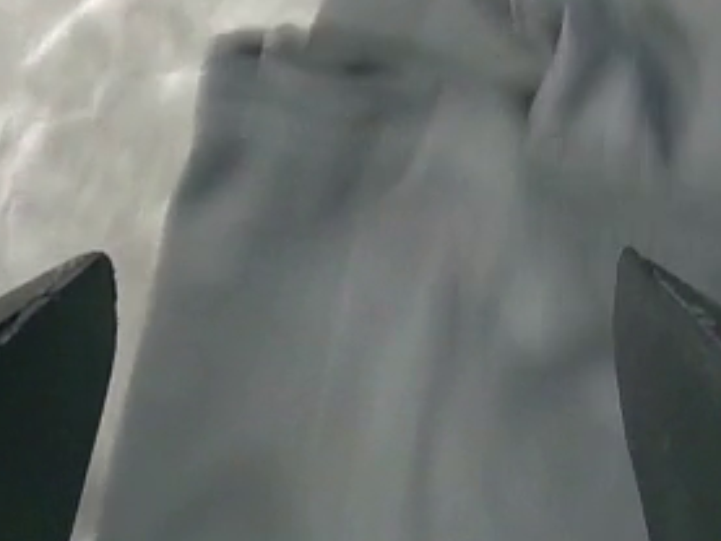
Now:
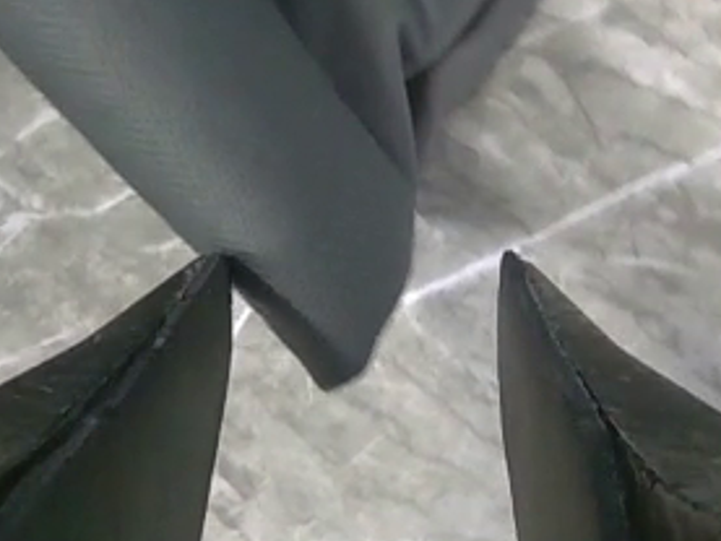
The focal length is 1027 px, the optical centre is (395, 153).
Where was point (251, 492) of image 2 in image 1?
out of view
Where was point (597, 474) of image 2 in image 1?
on the gripper
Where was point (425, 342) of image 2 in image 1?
out of view
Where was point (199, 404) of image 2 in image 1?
on the gripper
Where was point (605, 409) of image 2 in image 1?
on the gripper
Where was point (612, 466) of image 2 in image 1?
on the gripper
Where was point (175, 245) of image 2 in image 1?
out of view
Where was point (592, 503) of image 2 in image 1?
on the gripper
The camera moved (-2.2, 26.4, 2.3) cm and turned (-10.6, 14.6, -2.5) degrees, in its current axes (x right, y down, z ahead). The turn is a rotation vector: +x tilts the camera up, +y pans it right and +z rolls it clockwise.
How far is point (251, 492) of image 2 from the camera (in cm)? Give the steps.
Same point in image 1: out of view, so can't triangulate
Depth by eye ≈ 27.4 cm
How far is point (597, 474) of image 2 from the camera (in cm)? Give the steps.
Same point in image 1: it moves with the camera, so can't triangulate
Depth by eye ≈ 7.5 cm
